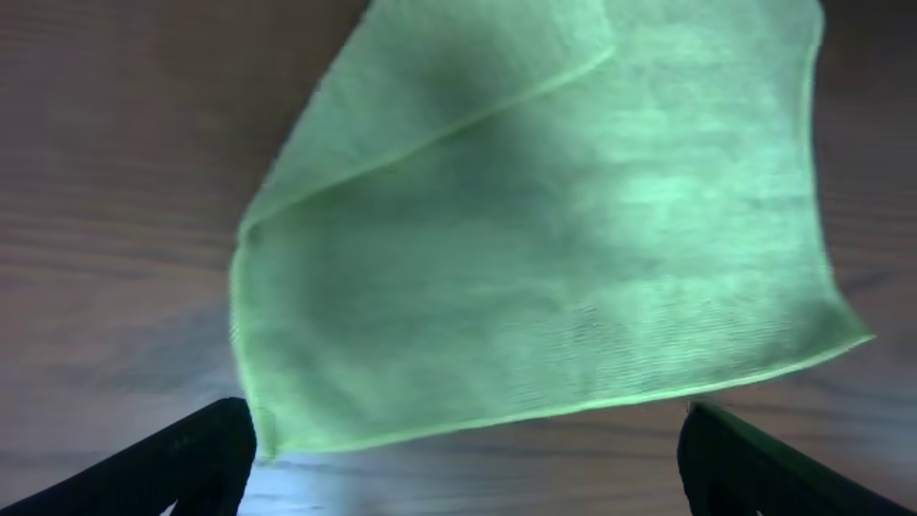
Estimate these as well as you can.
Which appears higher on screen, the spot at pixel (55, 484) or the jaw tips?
The jaw tips are higher in the image.
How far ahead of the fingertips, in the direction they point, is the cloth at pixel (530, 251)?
Roughly 135 mm.
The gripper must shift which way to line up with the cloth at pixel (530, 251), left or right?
Right, no doubt.
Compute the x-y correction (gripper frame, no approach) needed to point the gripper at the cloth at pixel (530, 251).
The gripper should go 34 mm right and 25 mm down.
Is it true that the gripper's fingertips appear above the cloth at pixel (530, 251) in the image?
No.
